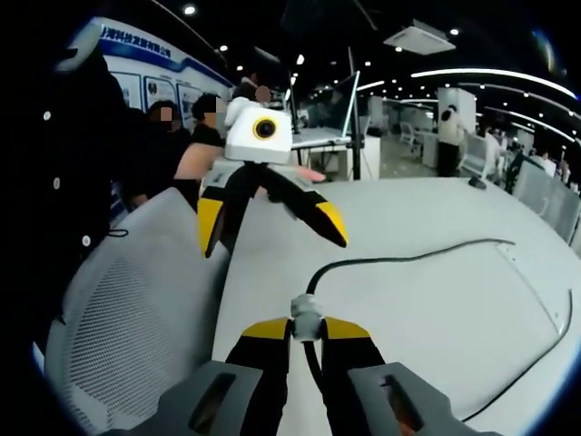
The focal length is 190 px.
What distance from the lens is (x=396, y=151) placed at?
395.7cm

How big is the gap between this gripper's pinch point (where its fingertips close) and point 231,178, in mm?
143

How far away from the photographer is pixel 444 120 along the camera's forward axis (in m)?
2.168

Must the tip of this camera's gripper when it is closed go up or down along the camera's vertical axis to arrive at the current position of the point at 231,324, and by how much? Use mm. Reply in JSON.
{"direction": "down", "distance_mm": 71}

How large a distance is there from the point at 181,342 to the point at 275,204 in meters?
0.414

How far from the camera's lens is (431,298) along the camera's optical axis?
0.718 ft

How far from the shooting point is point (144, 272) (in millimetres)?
198

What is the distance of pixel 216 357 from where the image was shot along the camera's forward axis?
0.592ft

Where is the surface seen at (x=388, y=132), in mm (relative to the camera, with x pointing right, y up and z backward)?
(2377, 2448, -4223)

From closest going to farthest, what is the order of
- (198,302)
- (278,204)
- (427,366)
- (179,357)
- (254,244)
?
1. (427,366)
2. (179,357)
3. (198,302)
4. (254,244)
5. (278,204)

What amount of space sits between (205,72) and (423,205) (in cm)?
361.2

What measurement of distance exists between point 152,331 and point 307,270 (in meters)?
0.251

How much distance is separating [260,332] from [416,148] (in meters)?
4.688

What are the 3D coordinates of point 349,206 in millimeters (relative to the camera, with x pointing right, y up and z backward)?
(130, 49, -480)

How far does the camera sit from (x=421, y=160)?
134.70 inches

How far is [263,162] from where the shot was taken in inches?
8.60

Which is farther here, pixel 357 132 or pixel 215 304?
pixel 357 132

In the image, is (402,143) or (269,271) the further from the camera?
(402,143)

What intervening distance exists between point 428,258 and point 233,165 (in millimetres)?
343

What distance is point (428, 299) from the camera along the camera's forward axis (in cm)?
21.9

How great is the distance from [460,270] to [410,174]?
3.112m

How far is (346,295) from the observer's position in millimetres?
254

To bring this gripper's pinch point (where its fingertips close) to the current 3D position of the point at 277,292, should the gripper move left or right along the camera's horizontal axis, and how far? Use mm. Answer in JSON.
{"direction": "left", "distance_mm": 34}

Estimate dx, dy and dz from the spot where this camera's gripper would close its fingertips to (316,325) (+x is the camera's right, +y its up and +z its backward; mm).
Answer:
(7, 4, 24)

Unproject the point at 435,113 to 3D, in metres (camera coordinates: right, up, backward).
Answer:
(3.569, 2.932, -3.424)

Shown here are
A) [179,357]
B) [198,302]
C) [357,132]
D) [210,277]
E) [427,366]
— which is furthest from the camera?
[357,132]

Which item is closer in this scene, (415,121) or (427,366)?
(427,366)
